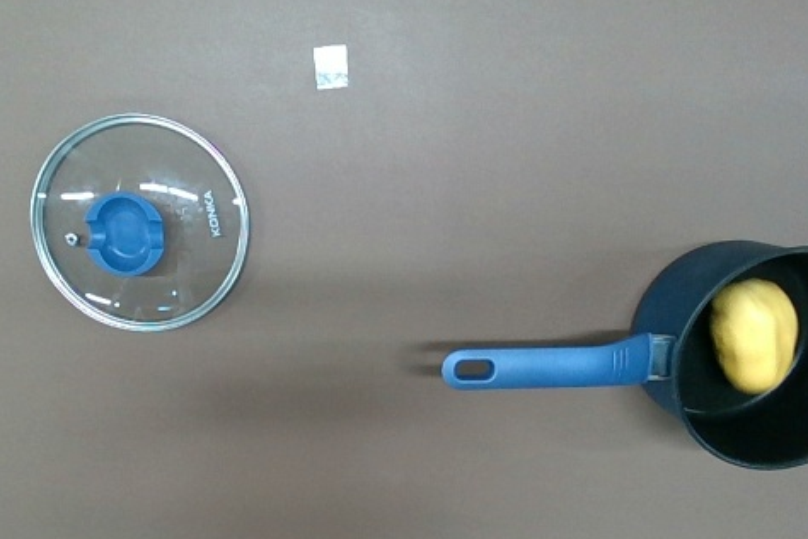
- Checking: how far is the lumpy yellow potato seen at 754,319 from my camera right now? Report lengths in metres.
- About 0.493 m from the camera.
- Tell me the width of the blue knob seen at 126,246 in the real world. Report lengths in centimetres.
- Probably around 5.2 cm.
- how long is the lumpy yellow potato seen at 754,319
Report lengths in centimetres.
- Roughly 9.0 cm.
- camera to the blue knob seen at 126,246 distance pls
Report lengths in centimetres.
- It's 48.2 cm away.
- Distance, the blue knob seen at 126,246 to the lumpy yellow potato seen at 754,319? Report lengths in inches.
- Just about 18.5 in.
